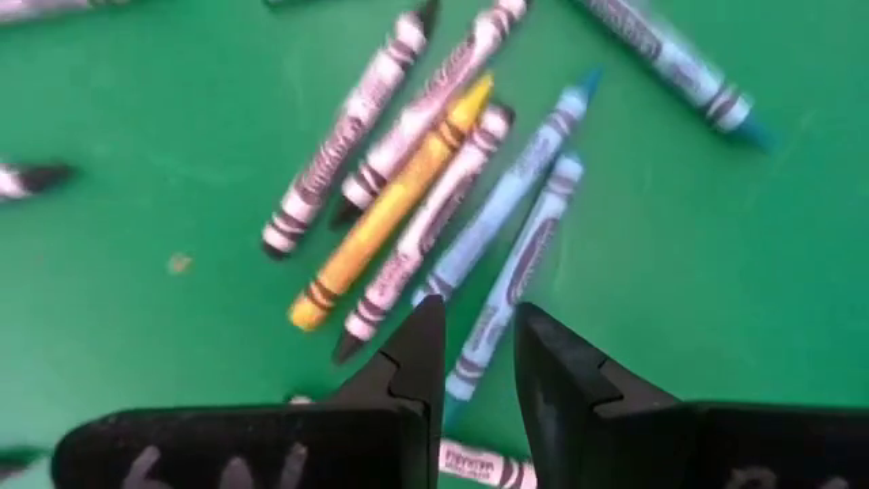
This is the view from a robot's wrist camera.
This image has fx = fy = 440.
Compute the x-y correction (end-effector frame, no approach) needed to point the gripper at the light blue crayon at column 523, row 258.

Right by 14 mm, then up by 7 mm.

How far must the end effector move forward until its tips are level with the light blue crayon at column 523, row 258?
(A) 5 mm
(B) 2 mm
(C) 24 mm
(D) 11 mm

C

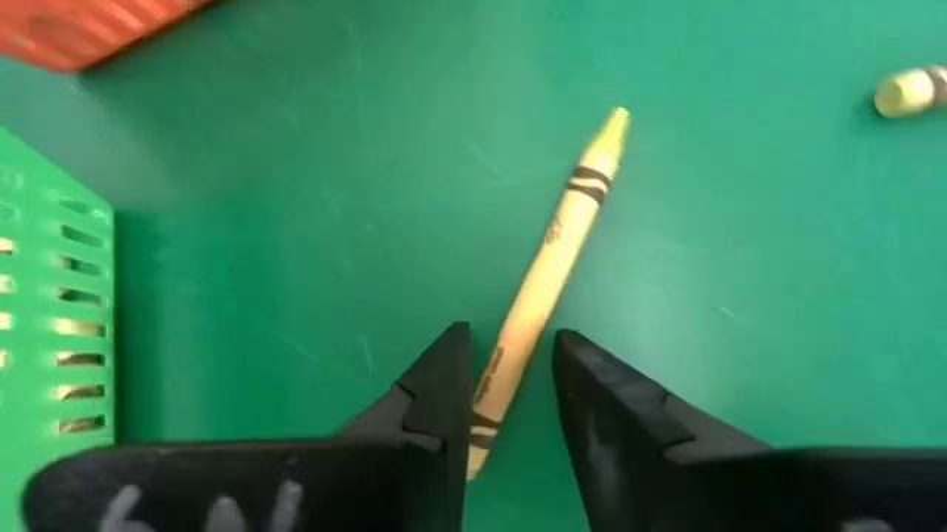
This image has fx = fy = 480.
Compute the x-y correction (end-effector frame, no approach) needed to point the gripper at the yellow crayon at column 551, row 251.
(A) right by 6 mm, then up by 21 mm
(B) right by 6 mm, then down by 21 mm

A

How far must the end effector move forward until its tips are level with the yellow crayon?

8 mm.

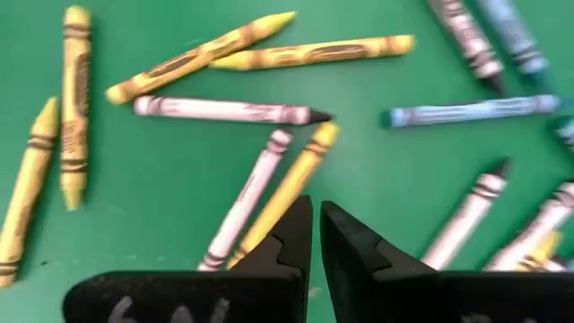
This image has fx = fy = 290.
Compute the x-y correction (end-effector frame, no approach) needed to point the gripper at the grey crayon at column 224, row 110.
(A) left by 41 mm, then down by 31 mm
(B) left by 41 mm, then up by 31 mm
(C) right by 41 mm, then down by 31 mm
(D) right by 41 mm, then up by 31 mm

B

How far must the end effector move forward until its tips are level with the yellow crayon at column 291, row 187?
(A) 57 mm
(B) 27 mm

B

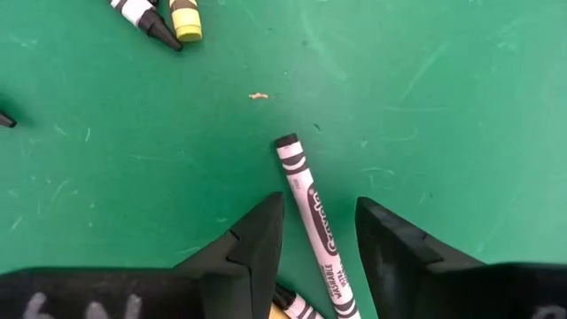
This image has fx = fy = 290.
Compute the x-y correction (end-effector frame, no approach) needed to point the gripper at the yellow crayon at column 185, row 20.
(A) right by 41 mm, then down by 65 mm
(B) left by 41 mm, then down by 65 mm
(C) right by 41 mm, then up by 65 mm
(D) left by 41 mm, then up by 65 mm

D

